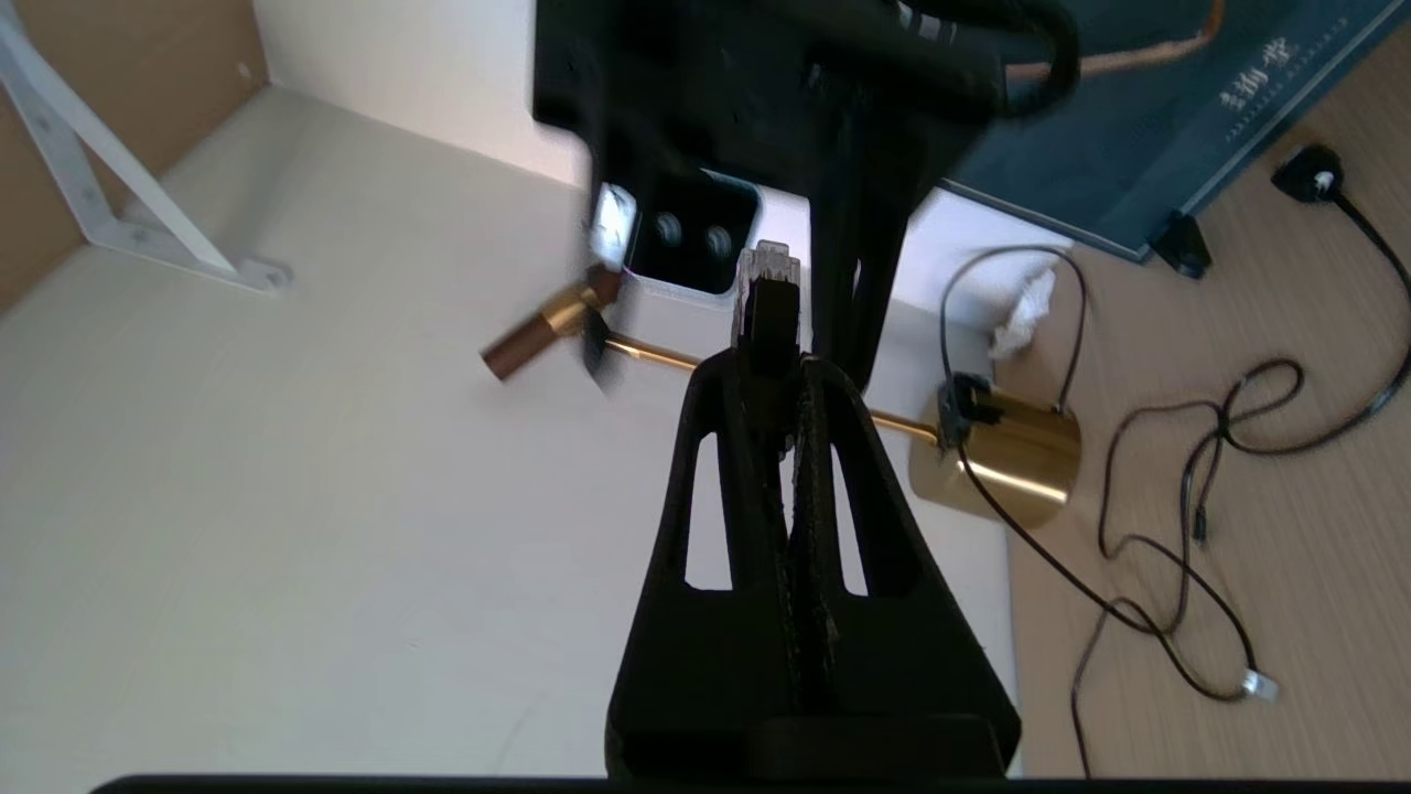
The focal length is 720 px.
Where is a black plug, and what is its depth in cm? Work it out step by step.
Position in the image: (1310, 172)
Edge pixels: (1291, 155), (1333, 196)
Size in pixels = √((1333 − 1291)² + (196 − 155)²) = 59 px
True size ≈ 3.8 cm
Depth = focal length × true size / size in pixels = 720 × 3.8 / 59 = 46.4 cm
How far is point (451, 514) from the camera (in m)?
0.583
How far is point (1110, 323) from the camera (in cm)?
61.6
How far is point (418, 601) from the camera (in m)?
0.541
